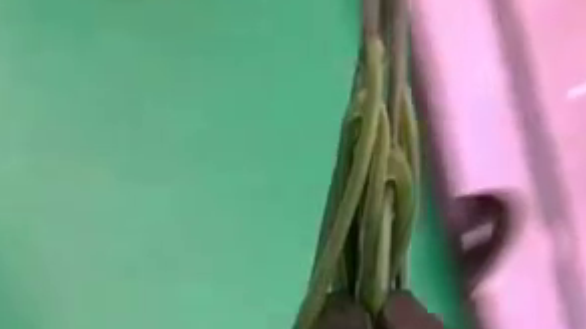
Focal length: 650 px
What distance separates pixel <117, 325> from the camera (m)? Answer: 0.339 metres
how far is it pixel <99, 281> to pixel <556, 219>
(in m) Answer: 1.853 metres
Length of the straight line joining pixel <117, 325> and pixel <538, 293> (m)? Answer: 1.760 metres
